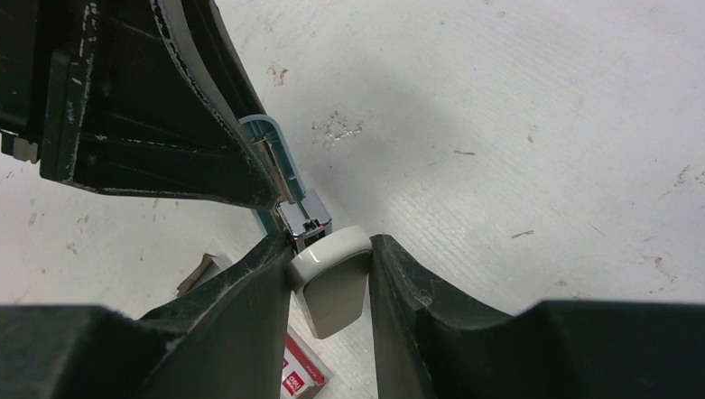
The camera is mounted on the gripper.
The camera is separated from point (318, 229) by 133 millimetres.
Of point (513, 254) and point (283, 308), the camera is farther from point (513, 254).
As the crow flies, point (450, 256) to point (318, 229) is 130 millimetres.
The range from the camera to point (543, 28) is 258 millimetres.
Looking at point (450, 256) and point (372, 249), the camera sits closer to point (372, 249).
